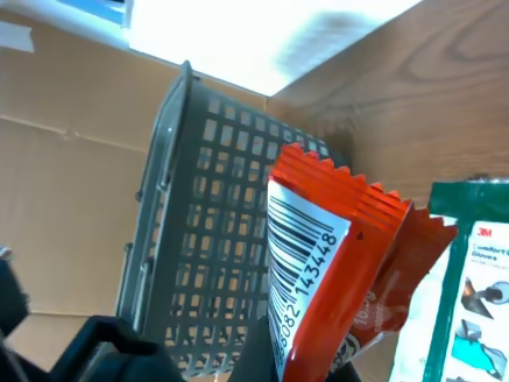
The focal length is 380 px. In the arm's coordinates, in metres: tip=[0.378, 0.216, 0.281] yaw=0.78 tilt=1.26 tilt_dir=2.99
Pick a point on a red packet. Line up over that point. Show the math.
Red packet: at (309, 291)
Spot straight below the gripper: (286, 346)
Gap right in the image ≈ 0.029 m
Gap up in the image ≈ 0.007 m
Image right, in the arm's axes = (cos(yaw), sin(yaw)) = (cos(0.78), sin(0.78)) = (0.711, 0.703)
Image up, in the arm's axes = (-sin(yaw), cos(yaw)) = (-0.703, 0.711)
Move = gap right × image right + gap up × image up = 0.029 × (0.711, 0.703) + 0.007 × (-0.703, 0.711) = (0.016, 0.025) m
Goal = tip + move = (0.378, 0.216) + (0.016, 0.025) = (0.394, 0.241) m
Distance to move = √(0.016² + 0.025²) = 0.030 m
Lined up before the move (within 0.02 m)? 0.030 ≥ 0.02, so no
